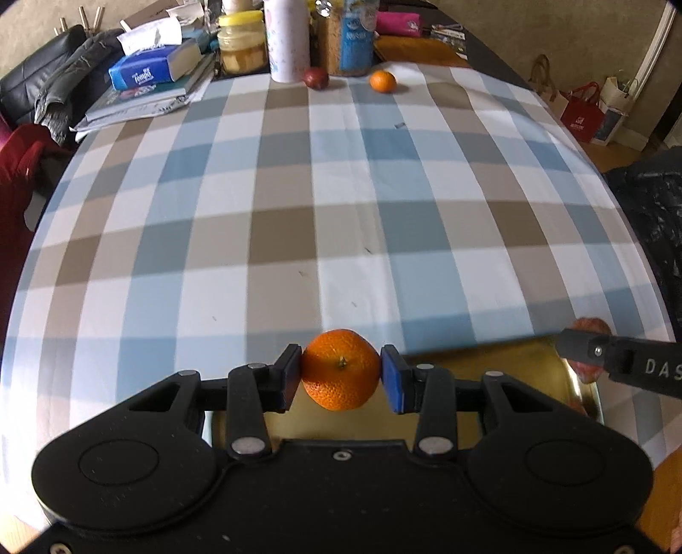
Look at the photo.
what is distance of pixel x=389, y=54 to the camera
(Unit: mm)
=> It's about 474 millimetres away.
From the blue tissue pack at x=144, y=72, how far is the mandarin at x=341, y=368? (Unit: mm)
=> approx 599 millimetres
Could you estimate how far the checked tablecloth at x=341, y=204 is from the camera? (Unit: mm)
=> Roughly 314 millimetres from the viewpoint.
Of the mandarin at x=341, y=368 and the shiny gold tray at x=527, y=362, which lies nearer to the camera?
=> The mandarin is nearer the lens.
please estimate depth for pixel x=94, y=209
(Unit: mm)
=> It's about 310 millimetres away.
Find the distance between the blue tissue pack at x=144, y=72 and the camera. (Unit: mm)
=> Around 395 millimetres.
